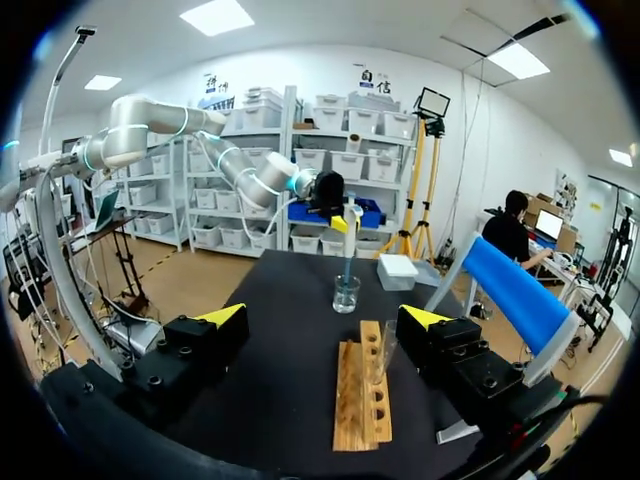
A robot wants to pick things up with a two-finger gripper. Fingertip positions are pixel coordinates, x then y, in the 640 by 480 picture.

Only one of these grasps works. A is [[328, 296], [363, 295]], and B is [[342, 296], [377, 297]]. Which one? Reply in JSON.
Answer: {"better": "A", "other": "finger_hits_object"}

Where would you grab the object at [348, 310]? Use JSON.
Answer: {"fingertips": [[330, 294], [360, 297]]}

